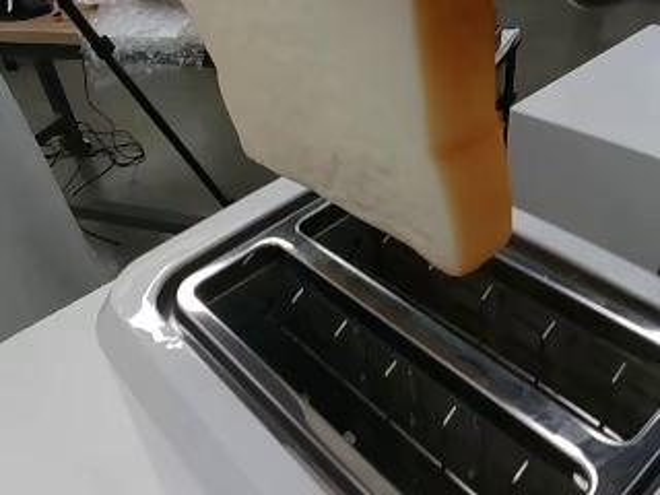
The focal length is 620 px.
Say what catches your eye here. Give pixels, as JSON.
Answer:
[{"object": "bread slice", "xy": [359, 114]}]

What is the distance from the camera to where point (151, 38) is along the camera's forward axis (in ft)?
3.850

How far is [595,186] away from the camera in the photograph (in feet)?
4.194

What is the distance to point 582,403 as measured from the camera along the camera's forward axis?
20.4 cm

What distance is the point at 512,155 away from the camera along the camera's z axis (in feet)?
4.560

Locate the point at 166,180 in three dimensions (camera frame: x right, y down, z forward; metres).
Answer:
(-0.547, -0.220, 2.059)

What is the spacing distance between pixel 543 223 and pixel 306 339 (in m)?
0.098

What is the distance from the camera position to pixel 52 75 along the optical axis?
6.891 ft

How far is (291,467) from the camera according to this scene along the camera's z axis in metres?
0.164

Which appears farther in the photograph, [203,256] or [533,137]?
[533,137]

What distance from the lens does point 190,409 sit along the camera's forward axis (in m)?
0.184

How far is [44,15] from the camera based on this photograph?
1.329 m

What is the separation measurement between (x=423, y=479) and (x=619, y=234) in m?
1.216

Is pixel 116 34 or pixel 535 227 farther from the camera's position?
pixel 116 34

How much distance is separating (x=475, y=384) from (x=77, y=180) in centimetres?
213.5

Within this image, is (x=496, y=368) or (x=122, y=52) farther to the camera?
(x=122, y=52)

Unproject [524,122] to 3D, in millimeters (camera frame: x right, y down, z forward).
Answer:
(405, -264, 1329)

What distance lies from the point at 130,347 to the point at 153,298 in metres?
0.020
